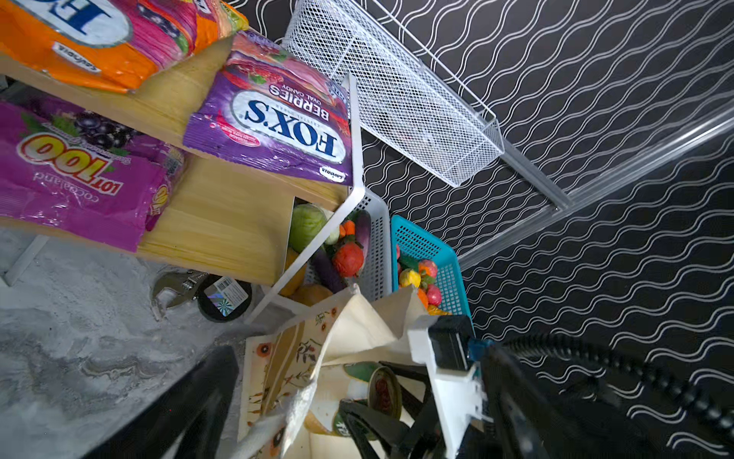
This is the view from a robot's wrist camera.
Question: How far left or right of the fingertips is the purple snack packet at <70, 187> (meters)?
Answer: 0.25 meters left

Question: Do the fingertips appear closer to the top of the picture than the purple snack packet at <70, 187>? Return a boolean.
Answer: false

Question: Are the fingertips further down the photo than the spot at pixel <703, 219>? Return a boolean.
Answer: true

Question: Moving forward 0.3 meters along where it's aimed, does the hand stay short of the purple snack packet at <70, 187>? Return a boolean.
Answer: false

